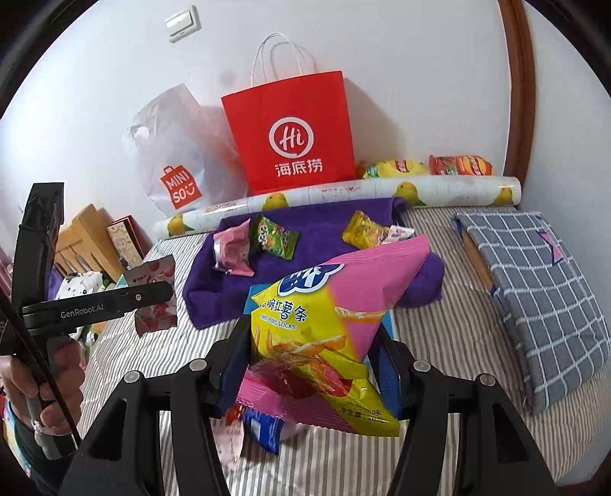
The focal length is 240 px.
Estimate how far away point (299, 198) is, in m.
0.430
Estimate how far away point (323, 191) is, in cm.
42.2
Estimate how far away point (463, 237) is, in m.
0.335
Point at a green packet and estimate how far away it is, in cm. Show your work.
Pixel: (277, 240)
Endpoints: (256, 230), (295, 247)
Size in the image = √((295 − 256)² + (247 − 230)²) = 43 px
Real size ≈ 7.0 cm
Distance from the camera = focal length × real size ÷ size in the image = 240 × 7.0 ÷ 43 = 39.1 cm
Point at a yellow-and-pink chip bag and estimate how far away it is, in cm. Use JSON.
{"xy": [317, 321], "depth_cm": 8.9}
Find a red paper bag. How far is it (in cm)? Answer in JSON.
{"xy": [289, 126], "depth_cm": 38.4}
